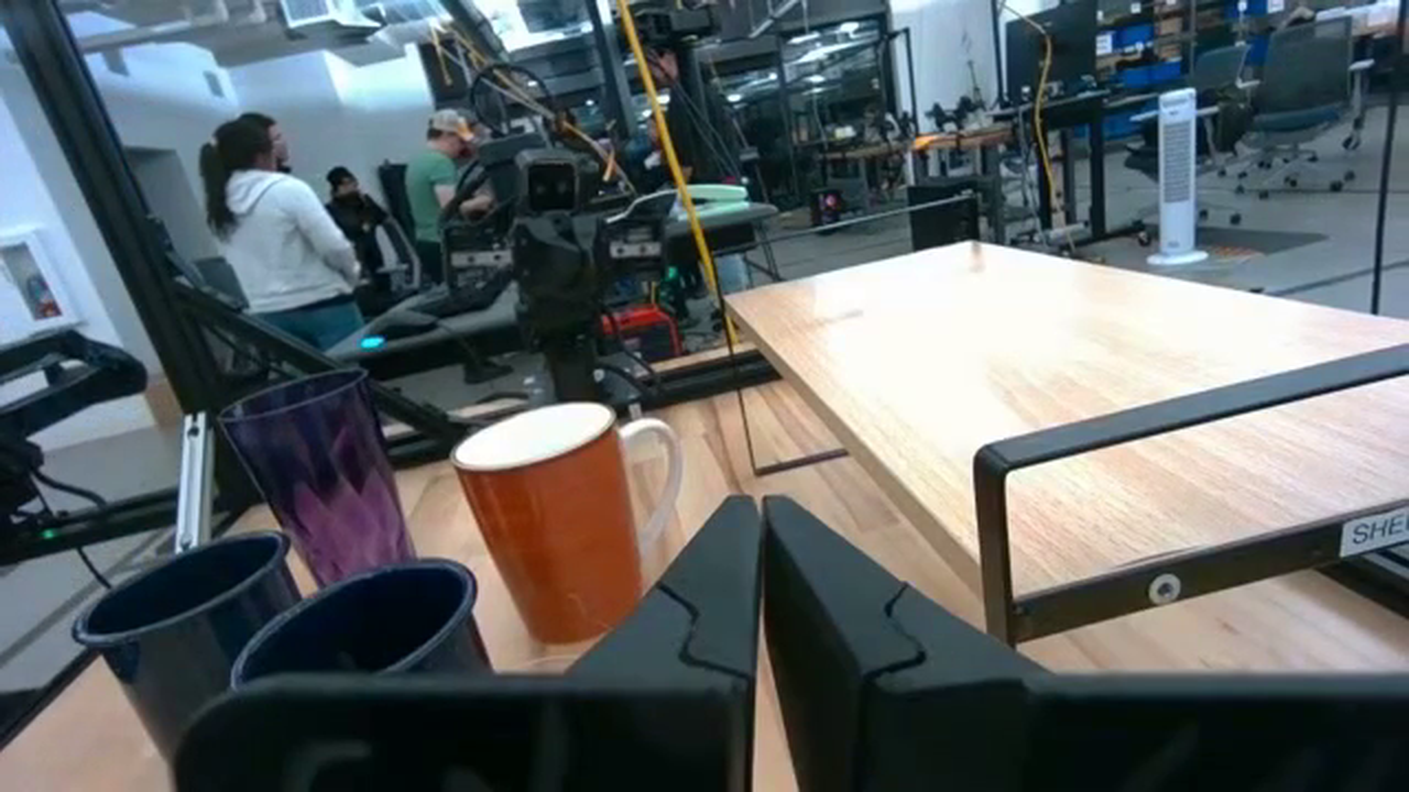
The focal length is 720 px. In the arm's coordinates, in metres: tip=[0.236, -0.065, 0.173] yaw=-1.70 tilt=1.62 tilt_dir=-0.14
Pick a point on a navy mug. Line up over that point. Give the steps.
Navy mug: at (172, 623)
Going straight down, the gripper lands at: (807, 750)
Gap right in the image ≈ -0.286 m
Gap up in the image ≈ 0.193 m
Image right, in the arm's axes = (cos(yaw), sin(yaw)) = (cos(-1.70), sin(-1.70)) = (-0.129, -0.992)
Image up, in the arm's axes = (-sin(yaw), cos(yaw)) = (0.992, -0.129)
Move = gap right · image right + gap up · image up = -0.286 · (-0.129, -0.992) + 0.193 · (0.992, -0.129) = (0.228, 0.259) m
Goal = tip + move = (0.236, -0.065) + (0.228, 0.259) = (0.464, 0.194) m
Distance to move = √(0.228² + 0.259²) = 0.345 m
Lined up before the move (within 0.02 m)? 0.345 ≥ 0.02, so no
